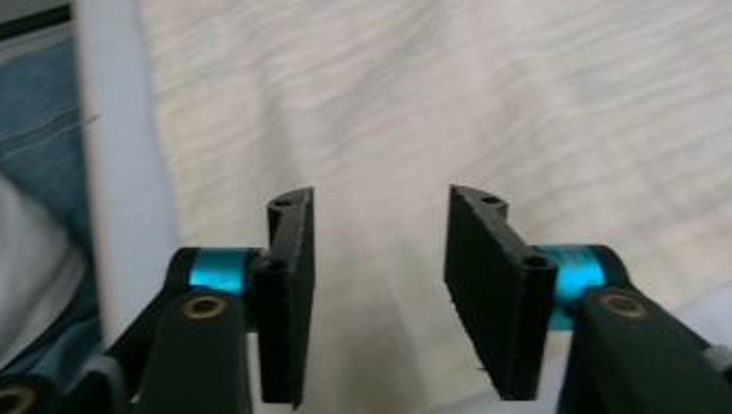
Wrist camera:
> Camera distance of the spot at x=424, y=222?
~14.3 centimeters.
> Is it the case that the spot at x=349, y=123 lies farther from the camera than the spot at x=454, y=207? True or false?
True.
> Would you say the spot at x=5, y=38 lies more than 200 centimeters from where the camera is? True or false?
False.
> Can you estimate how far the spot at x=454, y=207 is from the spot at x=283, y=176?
~7.3 centimeters.
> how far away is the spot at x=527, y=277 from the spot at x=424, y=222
~7.2 centimeters.
